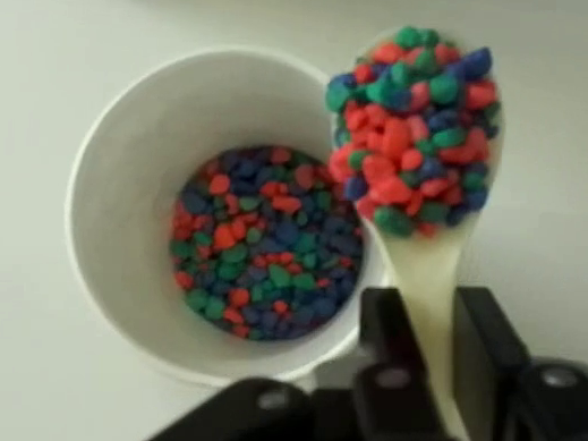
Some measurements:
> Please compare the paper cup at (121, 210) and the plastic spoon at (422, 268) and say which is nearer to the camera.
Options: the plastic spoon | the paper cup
the plastic spoon
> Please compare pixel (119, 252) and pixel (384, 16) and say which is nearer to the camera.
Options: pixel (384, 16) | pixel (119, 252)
pixel (119, 252)
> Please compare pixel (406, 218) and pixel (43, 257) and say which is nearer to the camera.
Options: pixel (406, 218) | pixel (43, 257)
pixel (406, 218)
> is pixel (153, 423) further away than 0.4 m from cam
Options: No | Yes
No
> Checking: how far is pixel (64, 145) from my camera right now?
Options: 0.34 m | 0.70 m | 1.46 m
0.34 m
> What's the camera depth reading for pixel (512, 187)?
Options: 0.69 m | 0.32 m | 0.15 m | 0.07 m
0.32 m
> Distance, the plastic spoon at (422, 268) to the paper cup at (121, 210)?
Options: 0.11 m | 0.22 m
0.11 m
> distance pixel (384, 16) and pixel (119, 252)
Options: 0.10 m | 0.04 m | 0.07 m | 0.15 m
0.15 m
